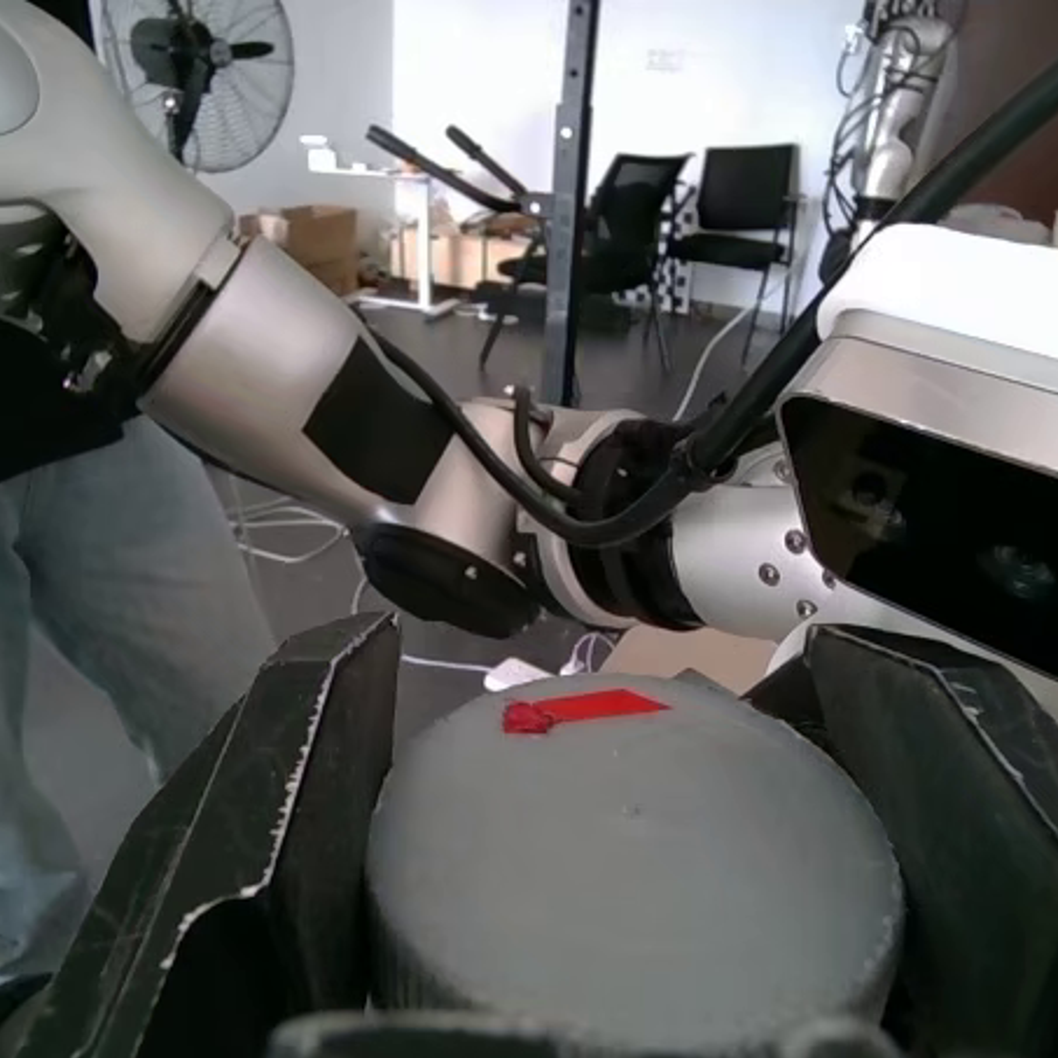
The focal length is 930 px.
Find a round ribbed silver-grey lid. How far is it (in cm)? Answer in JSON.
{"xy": [669, 881], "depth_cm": 7.4}
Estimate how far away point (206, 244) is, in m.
0.249
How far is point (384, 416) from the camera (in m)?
0.270
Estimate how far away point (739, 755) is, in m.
0.090
